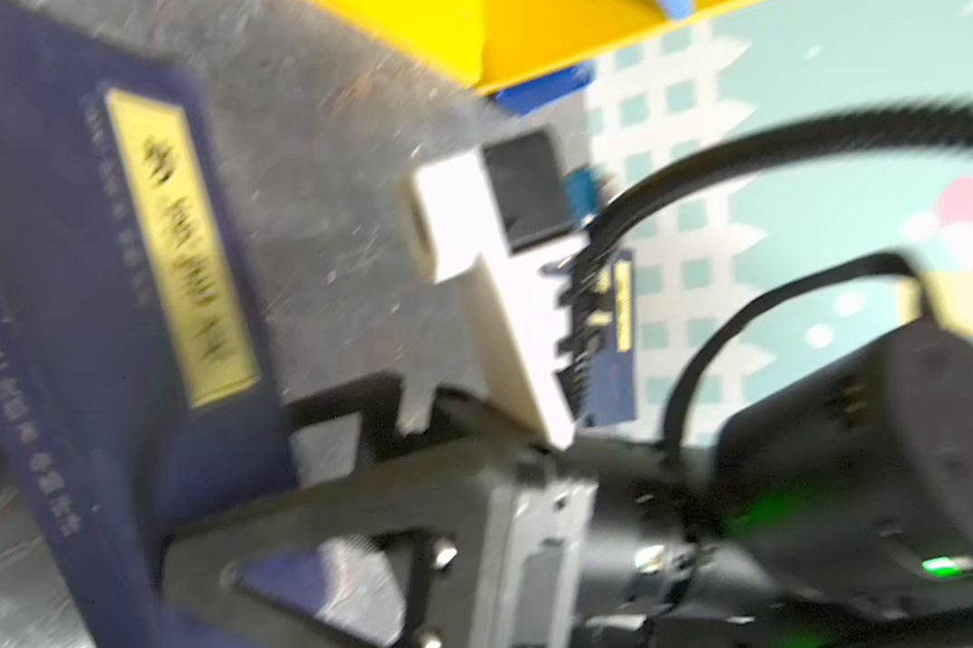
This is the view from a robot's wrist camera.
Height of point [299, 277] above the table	0.000 metres
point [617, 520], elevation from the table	0.135 metres
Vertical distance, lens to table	0.186 metres
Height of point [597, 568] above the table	0.130 metres
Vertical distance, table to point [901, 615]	0.198 metres
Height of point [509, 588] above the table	0.123 metres
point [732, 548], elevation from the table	0.161 metres
